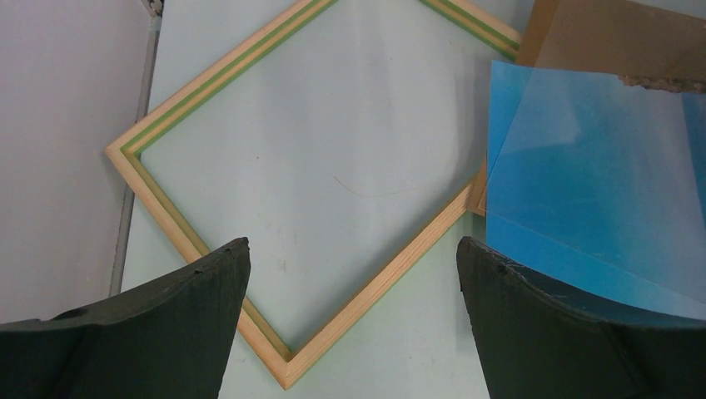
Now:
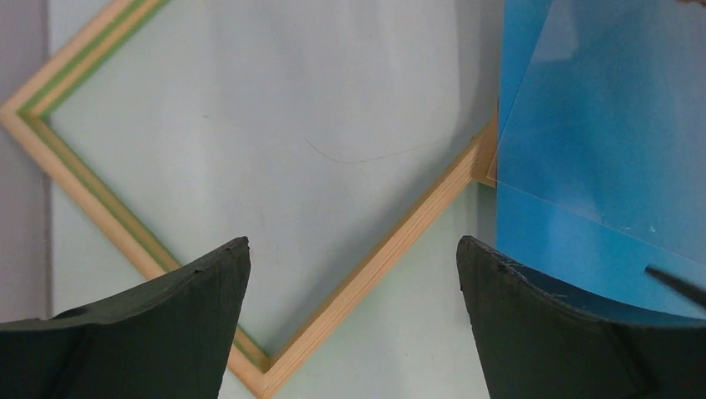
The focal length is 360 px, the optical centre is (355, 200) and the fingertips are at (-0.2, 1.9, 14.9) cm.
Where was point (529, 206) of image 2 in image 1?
[515, 233]
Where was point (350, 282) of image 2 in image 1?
[365, 288]
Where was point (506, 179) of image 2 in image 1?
[494, 210]
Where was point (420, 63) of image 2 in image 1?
[425, 125]
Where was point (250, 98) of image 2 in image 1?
[292, 144]
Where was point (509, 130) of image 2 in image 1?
[495, 173]
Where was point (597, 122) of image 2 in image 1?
[568, 172]
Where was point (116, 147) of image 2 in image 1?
[187, 178]
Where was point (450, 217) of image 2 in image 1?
[449, 240]
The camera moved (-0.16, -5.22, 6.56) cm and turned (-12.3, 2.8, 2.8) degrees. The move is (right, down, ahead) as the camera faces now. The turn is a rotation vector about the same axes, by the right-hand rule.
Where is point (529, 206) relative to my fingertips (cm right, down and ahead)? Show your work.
Same point in image 1: (515, 233)
Lens distortion: small
Without the rotation = (515, 233) rotated by (12.3, -2.8, -2.8) degrees = (495, 148)
Parallax in y = 148 − 206 = -58 px
Pixels from centre = 148 − 200 = -52 px
Depth = (focal length × move down − pixels from centre × move ahead) / parallax = (360 × (-5.22) − (-52) × 6.56) / (-58) = (-1879.2 − (-341.12)) / (-58) = -1538.08 / (-58) = 26.5 cm
Right of the camera ≈ 13.0 cm
Down from the camera ≈ 0.5 cm
From the fingertips = (right, down, depth) − fingertips = (13.0, 0.5, 26.5) − (-0.2, 1.9, 14.9) = (13.2, -1.4, 11.6) cm
Between the fingers? no
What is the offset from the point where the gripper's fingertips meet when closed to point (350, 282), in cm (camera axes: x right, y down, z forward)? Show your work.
Same point in image 1: (365, 288)
Lens distortion: small
Without the rotation = (365, 288) rotated by (12.3, -2.8, -2.8) degrees = (350, 209)
Parallax in y = 209 − 282 = -73 px
Pixels from centre = 209 − 200 = 9 px
Depth = (focal length × move down − pixels from centre × move ahead) / parallax = (360 × (-5.22) − 9 × 6.56) / (-73) = (-1879.2 − 59.04) / (-73) = -1938.24 / (-73) = 26.6 cm
Right of the camera = (x − centre x) × depth / focal length = (350 − 355) × 26.6 / 360 = -0.4 cm
Down from the camera = (y − centre y) × depth / focal length = (282 − 200) × 26.6 / 360 = 6.1 cm
From the fingertips = (right, down, depth) − fingertips = (-0.4, 6.1, 26.6) − (-0.2, 1.9, 14.9) = (-0.2, 4.2, 11.7) cm
Between the fingers? no
